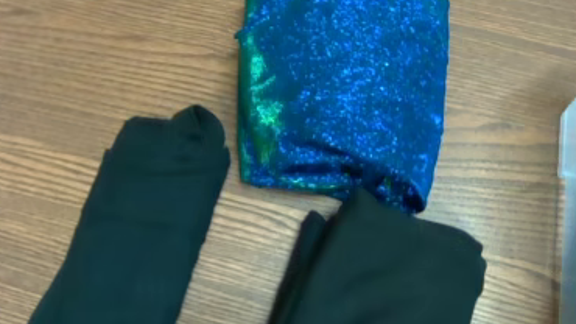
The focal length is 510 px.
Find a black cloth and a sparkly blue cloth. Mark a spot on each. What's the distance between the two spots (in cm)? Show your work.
Black cloth: at (111, 301), depth ~ 35.2 cm
Sparkly blue cloth: at (343, 36), depth ~ 37.7 cm
Gap in the image plane ~ 25.2 cm
Depth gap = 37.7 - 35.2 = 2.5 cm
Distance = sqrt(gap in the image plane**2 + depth gap**2) = sqrt(25.2**2 + 2.5**2) = 25.3 cm
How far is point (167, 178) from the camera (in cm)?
37.4
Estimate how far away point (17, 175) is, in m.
0.407
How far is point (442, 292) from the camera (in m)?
0.341
